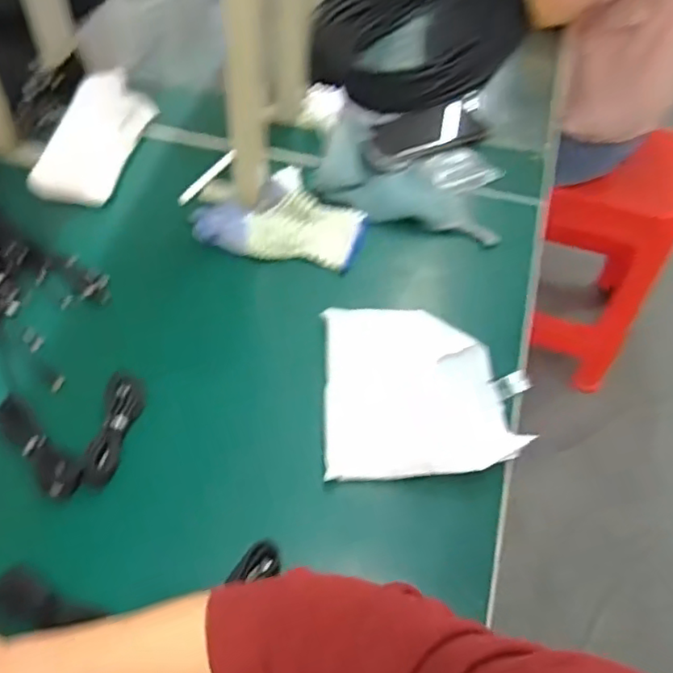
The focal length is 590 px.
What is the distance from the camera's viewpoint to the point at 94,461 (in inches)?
19.33

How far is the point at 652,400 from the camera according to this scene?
4.946ft

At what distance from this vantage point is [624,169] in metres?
1.27

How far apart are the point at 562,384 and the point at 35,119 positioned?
119.3 cm

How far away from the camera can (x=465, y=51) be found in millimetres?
971

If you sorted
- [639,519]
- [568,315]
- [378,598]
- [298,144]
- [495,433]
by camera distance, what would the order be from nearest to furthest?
[378,598]
[495,433]
[298,144]
[639,519]
[568,315]

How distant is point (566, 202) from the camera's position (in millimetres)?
1356

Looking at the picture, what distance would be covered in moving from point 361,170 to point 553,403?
92.1 cm

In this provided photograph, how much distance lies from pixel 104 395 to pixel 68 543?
15.1 centimetres

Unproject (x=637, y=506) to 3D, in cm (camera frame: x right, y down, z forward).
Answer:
(70.5, 41.9, 143.7)

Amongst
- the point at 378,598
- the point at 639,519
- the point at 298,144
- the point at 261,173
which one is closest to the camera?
the point at 378,598

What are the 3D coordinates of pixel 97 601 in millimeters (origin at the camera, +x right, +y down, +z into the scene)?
(-191, 211, 423)

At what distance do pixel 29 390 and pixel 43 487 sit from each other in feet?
0.36

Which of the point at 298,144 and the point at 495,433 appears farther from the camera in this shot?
the point at 298,144

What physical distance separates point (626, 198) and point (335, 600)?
1.18 meters

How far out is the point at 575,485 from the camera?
142.4 centimetres

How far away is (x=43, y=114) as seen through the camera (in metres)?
0.81

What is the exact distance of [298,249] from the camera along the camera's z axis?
2.232 feet

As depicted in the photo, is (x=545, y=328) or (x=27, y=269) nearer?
(x=27, y=269)

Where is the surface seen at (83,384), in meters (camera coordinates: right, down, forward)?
(-0.249, 0.050, 0.559)

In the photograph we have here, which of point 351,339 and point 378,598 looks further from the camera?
point 351,339

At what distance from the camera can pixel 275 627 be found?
33.0 centimetres

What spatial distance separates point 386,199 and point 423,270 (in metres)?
0.09
